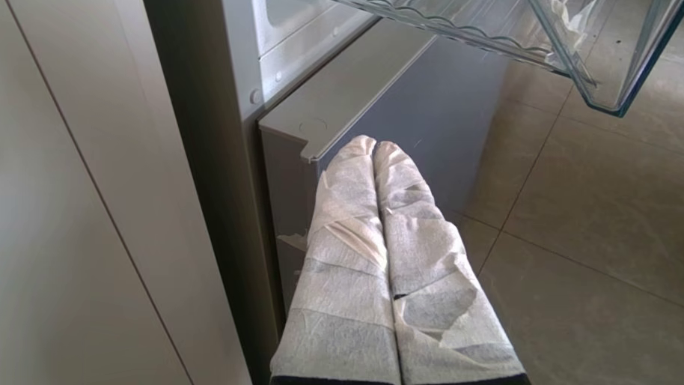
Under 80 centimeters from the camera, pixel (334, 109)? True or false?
true
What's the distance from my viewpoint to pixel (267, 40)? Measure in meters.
0.340 meters
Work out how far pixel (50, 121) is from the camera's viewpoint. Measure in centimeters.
23.9 centimeters
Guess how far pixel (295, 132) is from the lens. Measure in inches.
13.4 inches
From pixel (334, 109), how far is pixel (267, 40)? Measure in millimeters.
68 millimeters
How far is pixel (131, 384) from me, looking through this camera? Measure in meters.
0.383 meters
